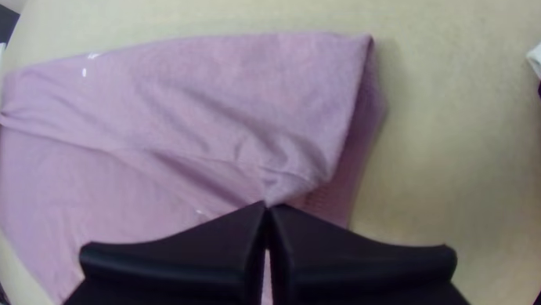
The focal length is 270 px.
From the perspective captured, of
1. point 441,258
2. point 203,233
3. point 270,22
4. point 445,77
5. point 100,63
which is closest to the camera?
point 441,258

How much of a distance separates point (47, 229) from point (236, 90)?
273 mm

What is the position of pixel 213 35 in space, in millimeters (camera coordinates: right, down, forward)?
(-37, -76, 161)

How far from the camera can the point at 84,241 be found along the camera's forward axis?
19.0 centimetres

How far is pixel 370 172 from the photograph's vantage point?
12.8cm

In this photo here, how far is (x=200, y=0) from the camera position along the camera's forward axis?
177 millimetres

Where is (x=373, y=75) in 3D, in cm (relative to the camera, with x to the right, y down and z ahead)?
(5.5, -4.0, 13.2)

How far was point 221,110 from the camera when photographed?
5.97 inches

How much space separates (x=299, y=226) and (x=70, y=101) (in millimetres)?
264

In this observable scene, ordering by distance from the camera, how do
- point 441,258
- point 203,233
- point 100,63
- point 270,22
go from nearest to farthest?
1. point 441,258
2. point 203,233
3. point 270,22
4. point 100,63

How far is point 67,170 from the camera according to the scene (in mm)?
208

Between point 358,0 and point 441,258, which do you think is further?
point 358,0

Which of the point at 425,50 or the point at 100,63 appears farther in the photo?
the point at 100,63

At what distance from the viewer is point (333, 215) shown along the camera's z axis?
12.4 cm

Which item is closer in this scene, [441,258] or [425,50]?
[441,258]

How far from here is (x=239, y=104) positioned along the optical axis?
149 millimetres

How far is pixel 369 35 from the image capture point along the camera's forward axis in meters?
0.13

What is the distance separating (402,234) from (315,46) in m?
0.11

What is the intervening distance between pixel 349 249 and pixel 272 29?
0.14m

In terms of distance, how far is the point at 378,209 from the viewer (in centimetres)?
12.5

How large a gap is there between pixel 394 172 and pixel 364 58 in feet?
0.20

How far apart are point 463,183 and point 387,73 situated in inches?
2.81

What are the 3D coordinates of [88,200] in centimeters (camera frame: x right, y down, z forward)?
(-15.8, 4.4, 19.2)
